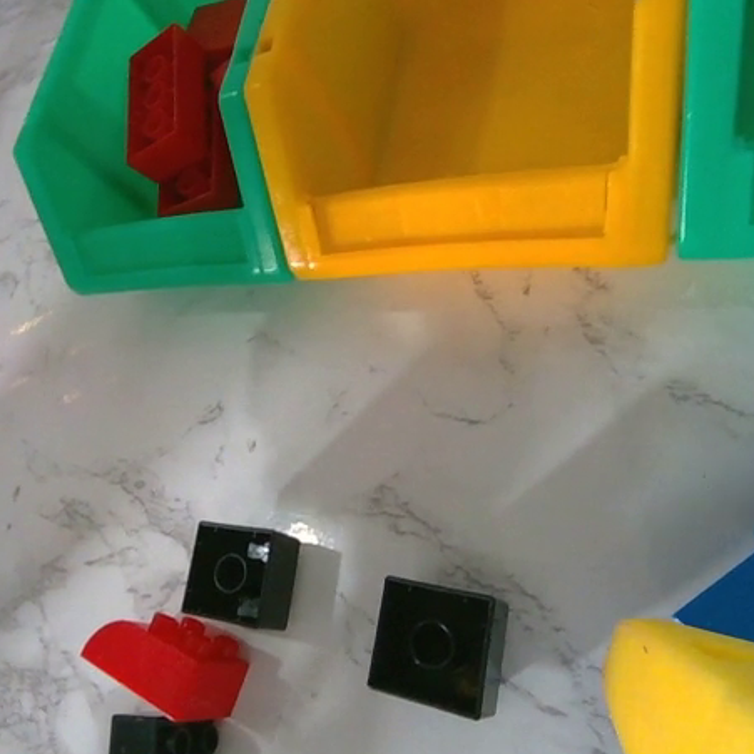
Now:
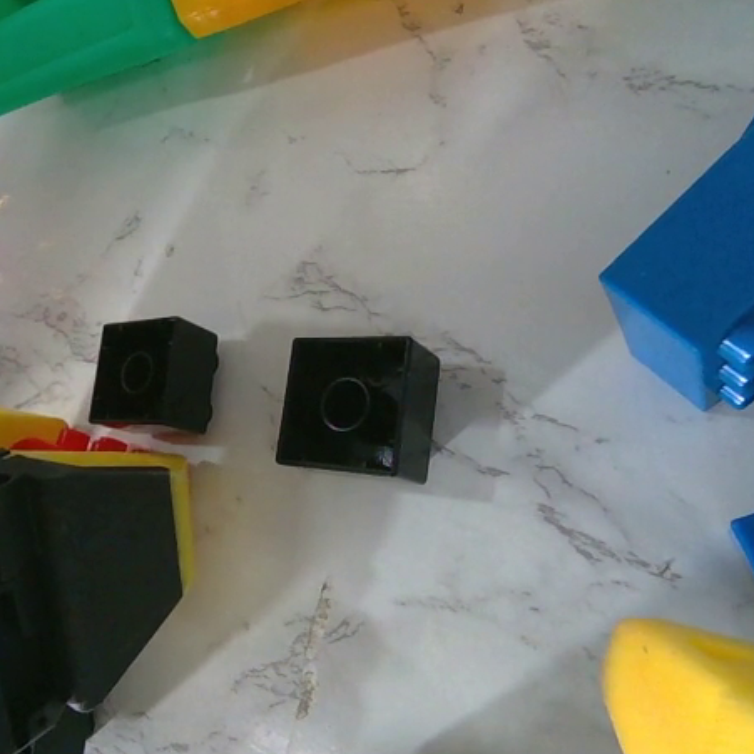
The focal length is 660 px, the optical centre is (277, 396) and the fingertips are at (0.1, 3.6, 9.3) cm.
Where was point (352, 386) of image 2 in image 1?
[438, 630]
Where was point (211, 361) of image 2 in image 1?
[293, 564]
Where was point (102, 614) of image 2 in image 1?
out of view
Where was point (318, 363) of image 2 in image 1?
[407, 603]
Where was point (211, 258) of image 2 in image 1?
[292, 462]
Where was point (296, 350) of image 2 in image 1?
[387, 587]
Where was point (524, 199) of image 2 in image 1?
[581, 472]
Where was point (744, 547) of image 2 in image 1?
out of view
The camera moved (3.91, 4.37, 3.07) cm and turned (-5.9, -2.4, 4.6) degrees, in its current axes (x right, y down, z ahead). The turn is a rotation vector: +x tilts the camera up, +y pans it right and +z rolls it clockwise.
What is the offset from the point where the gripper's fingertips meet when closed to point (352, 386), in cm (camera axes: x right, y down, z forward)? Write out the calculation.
In image 1: (438, 630)
Lens distortion: small
Without the rotation = (438, 630) rotated by (5.9, 2.4, -4.6) degrees = (478, 544)
Shift in y = 544 - 386 = 158 px
Pixels from centre = 544 - 396 = 148 px
Depth = (focal length * move down - pixels from centre * move ahead) / shift = (660 * 4.37 - 148 * 3.07) / 158 = (2884.2 - 454.36) / 158 = 2429.84 / 158 = 15.4 cm
Right of the camera = (x - centre x) * depth / focal length = (352 - 277) * 15.4 / 660 = 1.8 cm
Down from the camera = (y - centre y) * depth / focal length = (386 - 396) * 15.4 / 660 = -0.2 cm
Offset = (right, down, depth) - fingertips = (1.8, -0.2, 15.4) - (0.1, 3.6, 9.3) = (1.7, -3.8, 6.1) cm
Would closing now pinch that exact spot? no
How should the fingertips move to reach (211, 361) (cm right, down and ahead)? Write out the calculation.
In image 1: (293, 564)
Lens distortion: small
Without the rotation = (293, 564) rotated by (5.9, 2.4, -4.6) degrees = (331, 491)
Shift in y = 491 - 361 = 130 px
Pixels from centre = 491 - 396 = 95 px
Depth = (focal length * move down - pixels from centre * move ahead) / shift = (660 * 4.37 - 95 * 3.07) / 130 = (2884.2 - 291.65) / 130 = 2592.55 / 130 = 19.9 cm
Right of the camera = (x - centre x) * depth / focal length = (211 - 277) * 19.9 / 660 = -2.0 cm
Down from the camera = (y - centre y) * depth / focal length = (361 - 396) * 19.9 / 660 = -1.1 cm
Offset = (right, down, depth) - fingertips = (-2.0, -1.1, 19.9) - (0.1, 3.6, 9.3) = (-2.1, -4.7, 10.6) cm
Would closing now pinch that exact spot? no
